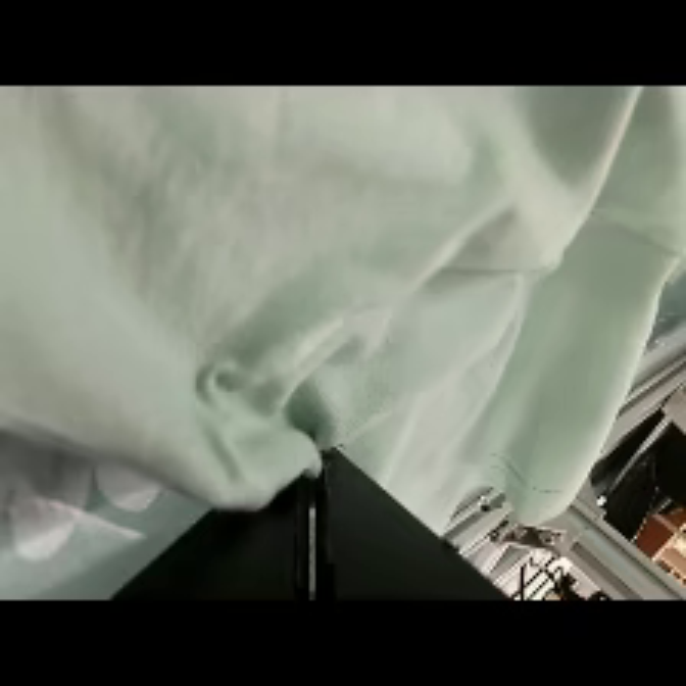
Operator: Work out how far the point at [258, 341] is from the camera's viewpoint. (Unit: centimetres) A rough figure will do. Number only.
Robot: 13
